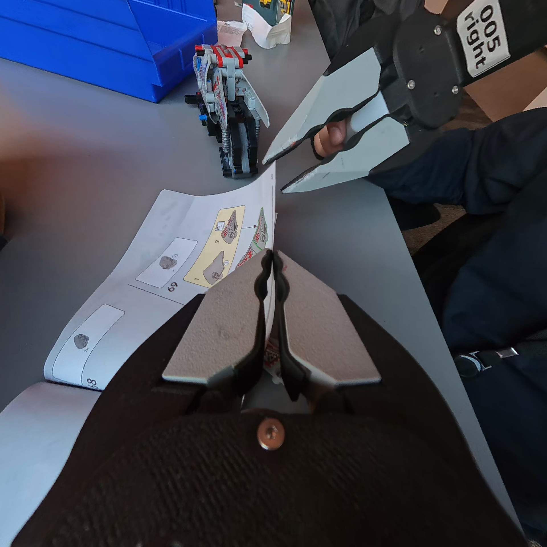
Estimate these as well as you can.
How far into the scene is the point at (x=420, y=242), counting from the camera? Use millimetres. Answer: 1362 millimetres.
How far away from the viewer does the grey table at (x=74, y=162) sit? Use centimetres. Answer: 25.0 centimetres.
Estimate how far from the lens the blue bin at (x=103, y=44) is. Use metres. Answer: 0.275 metres.
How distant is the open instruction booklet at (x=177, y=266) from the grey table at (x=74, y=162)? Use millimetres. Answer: 183 millimetres.
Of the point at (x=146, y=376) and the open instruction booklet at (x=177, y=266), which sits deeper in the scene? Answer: The open instruction booklet at (x=177, y=266).
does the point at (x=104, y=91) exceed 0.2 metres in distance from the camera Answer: Yes.
